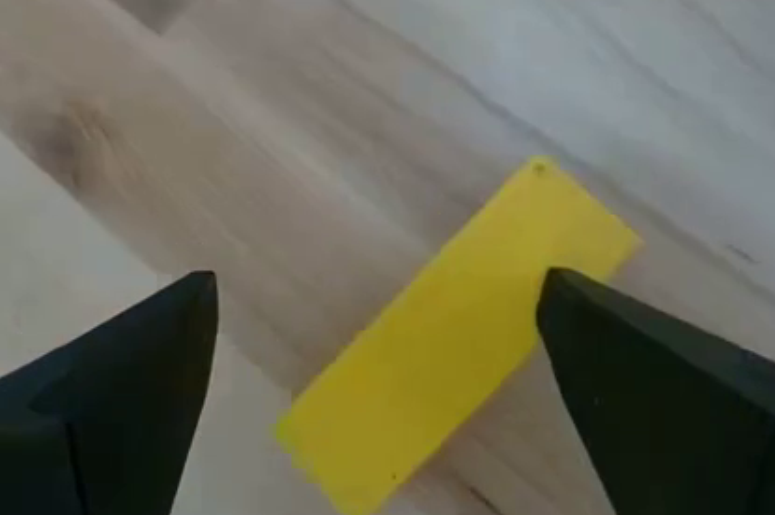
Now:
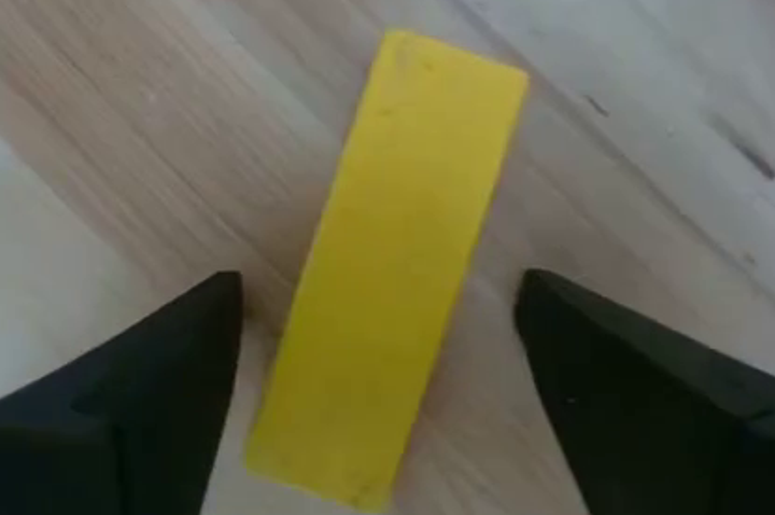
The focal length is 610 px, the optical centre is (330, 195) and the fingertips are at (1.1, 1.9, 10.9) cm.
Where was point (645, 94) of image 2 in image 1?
out of view
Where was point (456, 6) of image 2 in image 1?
[591, 174]
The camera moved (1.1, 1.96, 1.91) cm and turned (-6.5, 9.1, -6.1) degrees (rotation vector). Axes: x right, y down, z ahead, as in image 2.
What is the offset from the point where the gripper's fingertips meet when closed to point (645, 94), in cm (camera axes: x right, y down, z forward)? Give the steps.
In image 1: out of view, so can't triangulate
Depth by eye ≈ 10.1 cm
Right of the camera = (x − centre x) × depth ÷ focal length = (645 − 330) × 10.1 ÷ 610 = 5.2 cm
Down from the camera = (y − centre y) × depth ÷ focal length = (94 − 195) × 10.1 ÷ 610 = -1.7 cm
From the fingertips = (right, down, depth) − fingertips = (5.2, -1.7, 10.1) − (1.1, 1.9, 10.9) = (4.1, -3.6, -0.8) cm
Is that point where the fingertips would close? no
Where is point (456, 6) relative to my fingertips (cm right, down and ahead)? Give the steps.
In image 1: (591, 174)
Lens distortion: small
Without the rotation = (591, 174) rotated by (6.5, -9.1, 6.1) degrees = (489, 129)
Disparity in y = 129 − 6 = 123 px
Pixels from centre = 129 − 195 = -66 px
Depth = (focal length × move down − pixels from centre × move ahead) ÷ disparity = (610 × 1.96 − (-66) × 1.91) ÷ 123 = (1195.6 − (-126.06)) ÷ 123 = 1321.66 ÷ 123 = 10.7 cm
Right of the camera = (x − centre x) × depth ÷ focal length = (456 − 330) × 10.7 ÷ 610 = 2.2 cm
Down from the camera = (y − centre y) × depth ÷ focal length = (6 − 195) × 10.7 ÷ 610 = -3.3 cm
From the fingertips = (right, down, depth) − fingertips = (2.2, -3.3, 10.7) − (1.1, 1.9, 10.9) = (1.1, -5.2, -0.2) cm
Is that point where the fingertips would close? no
